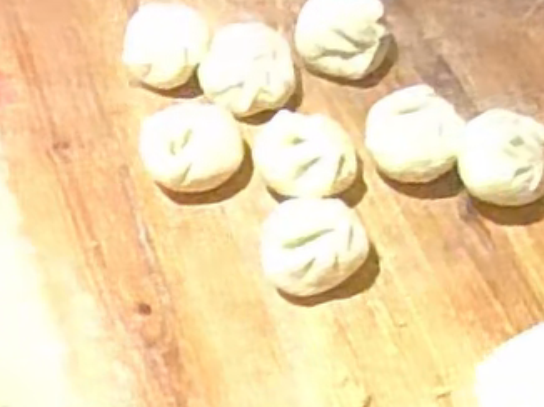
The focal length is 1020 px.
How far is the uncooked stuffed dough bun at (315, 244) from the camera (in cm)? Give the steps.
Endpoints: (259, 249), (371, 249)
Physical size ≈ 5.5 cm
Size in pixels = 371 - 259 = 112 px
Depth = focal length * physical size / size in pixels = 1020 * 5.5 / 112 = 50.1 cm
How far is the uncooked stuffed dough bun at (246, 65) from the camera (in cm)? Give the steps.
Endpoints: (196, 73), (296, 73)
Physical size ≈ 5.6 cm
Size in pixels = 296 - 196 = 100 px
Depth = focal length * physical size / size in pixels = 1020 * 5.6 / 100 = 57.1 cm
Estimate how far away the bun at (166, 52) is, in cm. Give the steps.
Endpoints: (165, 2), (165, 93)
Physical size ≈ 5.2 cm
Size in pixels = 93 - 2 = 91 px
Depth = focal length * physical size / size in pixels = 1020 * 5.2 / 91 = 58.3 cm
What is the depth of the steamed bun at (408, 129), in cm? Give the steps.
Endpoints: (414, 85), (413, 186)
Physical size ≈ 5.3 cm
Size in pixels = sqrt((414 - 413)^2 + (186 - 85)^2) = 101 px
Depth = focal length * physical size / size in pixels = 1020 * 5.3 / 101 = 53.5 cm
